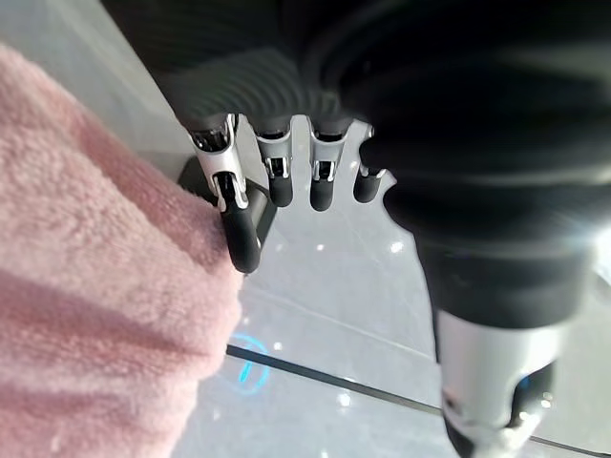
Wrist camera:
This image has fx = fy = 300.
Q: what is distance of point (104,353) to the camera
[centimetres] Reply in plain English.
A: Point (104,353) is at a depth of 9.5 centimetres.
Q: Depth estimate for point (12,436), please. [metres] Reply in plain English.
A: Relative to the camera, point (12,436) sits at a depth of 0.089 metres.
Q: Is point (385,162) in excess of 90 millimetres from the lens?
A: no
